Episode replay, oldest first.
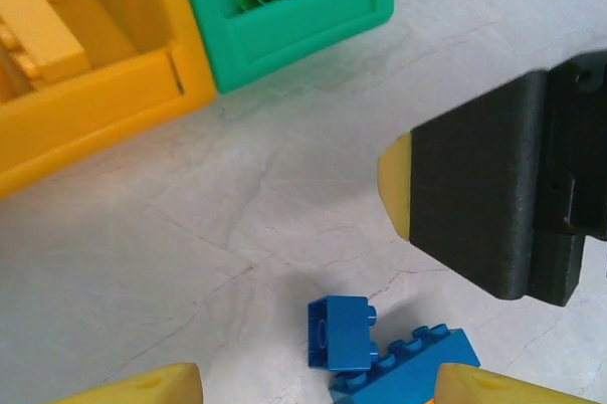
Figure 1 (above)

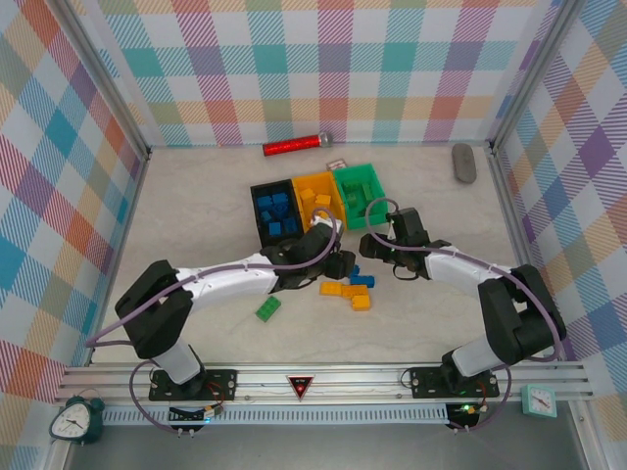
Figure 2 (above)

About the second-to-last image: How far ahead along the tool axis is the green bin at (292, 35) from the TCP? 15.1 cm
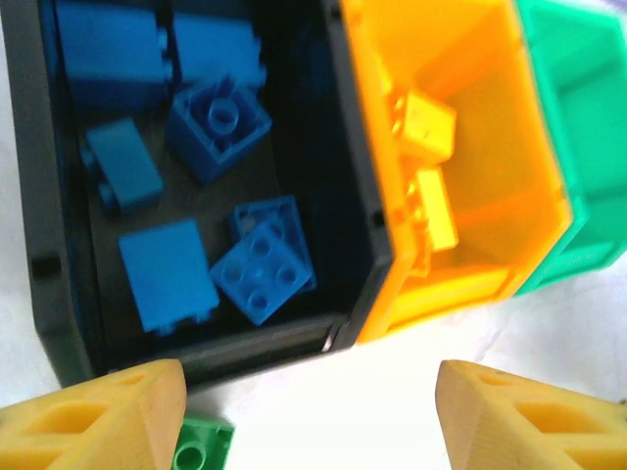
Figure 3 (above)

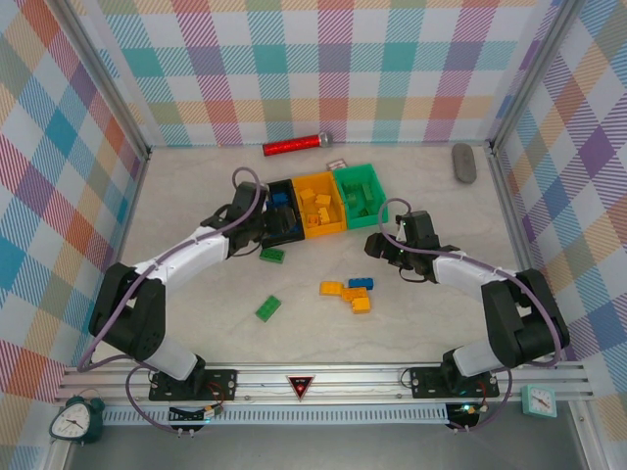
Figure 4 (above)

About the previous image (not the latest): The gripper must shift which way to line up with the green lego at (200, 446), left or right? Left
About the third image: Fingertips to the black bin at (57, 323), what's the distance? 7.1 cm
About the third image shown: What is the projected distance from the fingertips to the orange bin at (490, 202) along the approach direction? 15.6 cm
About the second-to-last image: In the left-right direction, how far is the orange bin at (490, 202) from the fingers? 11.3 cm right
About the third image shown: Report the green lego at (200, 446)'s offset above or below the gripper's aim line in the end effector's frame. 8.2 cm down
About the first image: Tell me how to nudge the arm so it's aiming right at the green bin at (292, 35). 1.2 cm left / 7.6 cm up
